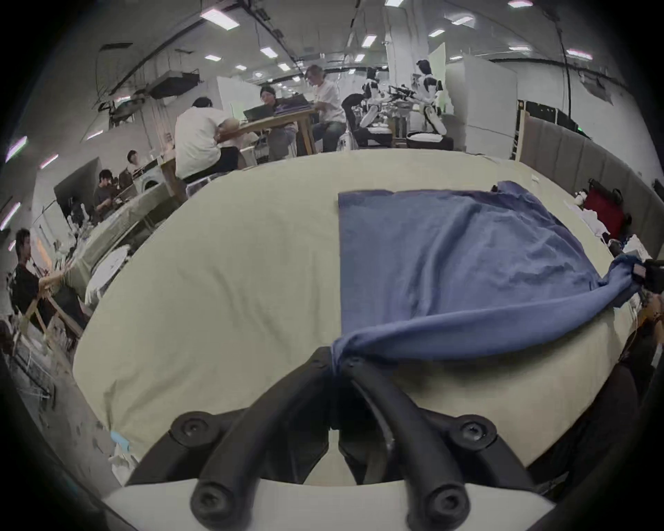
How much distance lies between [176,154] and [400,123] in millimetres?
3883

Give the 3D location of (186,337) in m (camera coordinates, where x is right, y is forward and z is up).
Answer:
(-0.216, 0.226, -0.106)

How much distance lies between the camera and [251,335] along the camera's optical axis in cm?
22.5

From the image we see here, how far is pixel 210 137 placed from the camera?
114.4cm

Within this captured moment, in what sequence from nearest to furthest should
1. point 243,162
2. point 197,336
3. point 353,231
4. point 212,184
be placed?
point 197,336
point 353,231
point 212,184
point 243,162

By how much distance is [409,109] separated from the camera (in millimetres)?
2561

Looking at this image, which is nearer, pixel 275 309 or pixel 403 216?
pixel 275 309

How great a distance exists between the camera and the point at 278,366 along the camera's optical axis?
0.193m

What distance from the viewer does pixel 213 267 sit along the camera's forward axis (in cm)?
33.8

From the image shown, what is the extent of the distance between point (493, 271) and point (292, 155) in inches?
95.44

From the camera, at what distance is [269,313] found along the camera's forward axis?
0.247 meters

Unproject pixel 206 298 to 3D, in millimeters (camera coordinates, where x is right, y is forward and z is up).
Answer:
(-206, 279, -54)

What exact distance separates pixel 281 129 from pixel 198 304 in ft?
7.687

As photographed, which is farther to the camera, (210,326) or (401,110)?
(401,110)

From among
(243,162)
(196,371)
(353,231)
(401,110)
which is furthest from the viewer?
(401,110)

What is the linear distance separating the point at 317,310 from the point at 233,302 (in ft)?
0.432

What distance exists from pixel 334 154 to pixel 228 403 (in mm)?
1027

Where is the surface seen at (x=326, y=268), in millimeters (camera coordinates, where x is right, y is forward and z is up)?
(-10, 296, -3)

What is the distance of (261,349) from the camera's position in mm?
209

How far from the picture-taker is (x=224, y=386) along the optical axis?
6.93 inches

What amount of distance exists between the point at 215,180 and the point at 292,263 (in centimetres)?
101.0

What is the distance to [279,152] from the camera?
201.0 cm
